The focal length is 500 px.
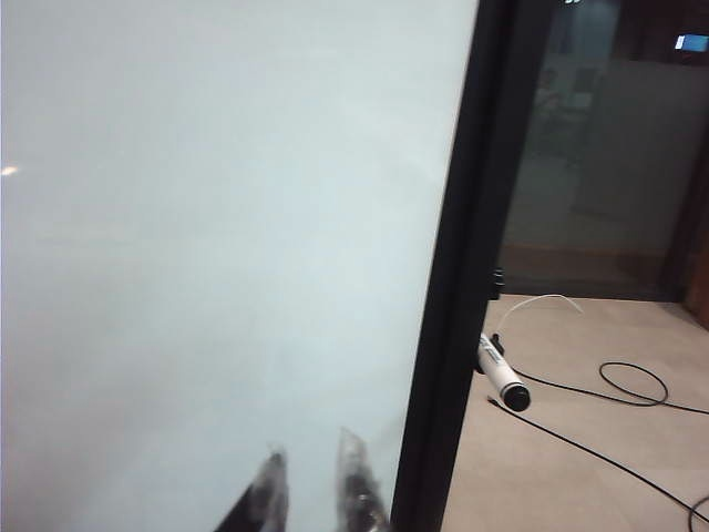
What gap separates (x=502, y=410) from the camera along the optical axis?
5.728 feet

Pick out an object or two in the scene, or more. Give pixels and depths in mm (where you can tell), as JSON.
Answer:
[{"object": "black cable", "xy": [620, 388]}, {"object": "pen", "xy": [502, 375], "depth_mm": 294}]

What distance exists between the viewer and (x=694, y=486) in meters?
1.492

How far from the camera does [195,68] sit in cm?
26.2

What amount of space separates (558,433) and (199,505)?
61.07 inches

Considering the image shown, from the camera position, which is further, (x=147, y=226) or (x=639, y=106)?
(x=639, y=106)

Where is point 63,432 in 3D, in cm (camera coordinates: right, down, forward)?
(-19.5, 11.0, 33.1)

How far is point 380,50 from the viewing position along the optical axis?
26.7 cm

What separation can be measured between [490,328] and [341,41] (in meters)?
2.173

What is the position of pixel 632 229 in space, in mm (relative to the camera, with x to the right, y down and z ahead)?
(1345, -171, 2512)

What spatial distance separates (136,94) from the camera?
26.4cm

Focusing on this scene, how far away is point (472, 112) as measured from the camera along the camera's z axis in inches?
11.00

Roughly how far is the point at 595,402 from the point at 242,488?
1.795 m

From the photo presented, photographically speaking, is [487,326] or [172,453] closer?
[172,453]

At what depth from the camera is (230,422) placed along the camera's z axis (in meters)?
0.342

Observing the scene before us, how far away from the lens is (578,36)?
86.97 inches

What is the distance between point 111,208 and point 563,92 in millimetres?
2377
